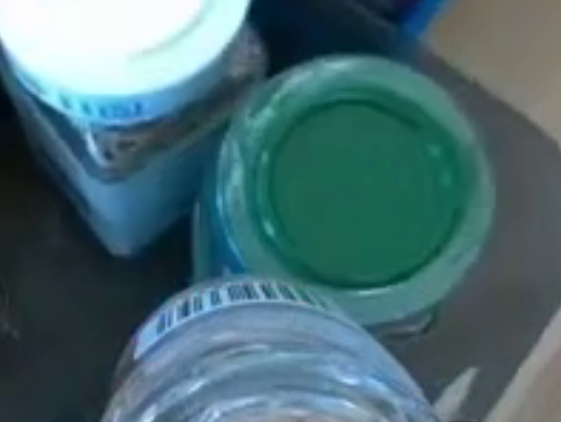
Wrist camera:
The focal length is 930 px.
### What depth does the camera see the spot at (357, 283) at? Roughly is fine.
The depth is 15 cm.

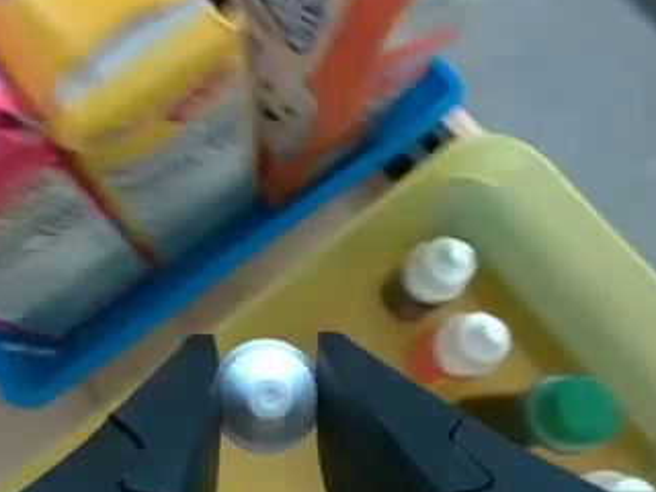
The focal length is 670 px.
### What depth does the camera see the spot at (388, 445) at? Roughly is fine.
The depth is 7 cm.

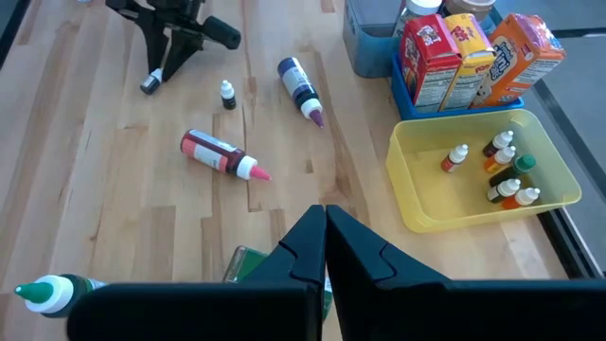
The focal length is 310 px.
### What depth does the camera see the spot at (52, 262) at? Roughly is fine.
The depth is 34 cm.

